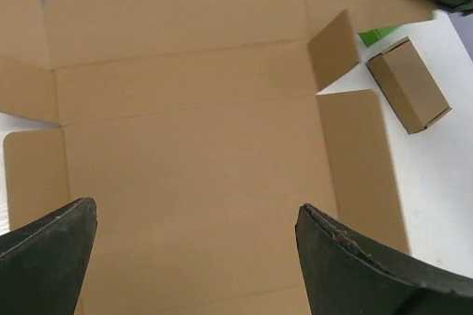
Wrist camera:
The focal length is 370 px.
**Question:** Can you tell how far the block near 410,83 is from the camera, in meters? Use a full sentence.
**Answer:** The range from the camera to the block near 410,83 is 0.548 m.

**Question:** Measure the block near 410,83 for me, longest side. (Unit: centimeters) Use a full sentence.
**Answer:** Physically, the block near 410,83 is about 13.0 cm in length.

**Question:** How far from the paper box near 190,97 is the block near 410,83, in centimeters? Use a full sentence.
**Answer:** Measured in 3D, the distance from the block near 410,83 to the paper box near 190,97 is 38.0 cm.

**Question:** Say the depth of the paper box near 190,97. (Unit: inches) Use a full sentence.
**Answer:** Along the camera's viewing axis, the paper box near 190,97 is 14.0 in out.

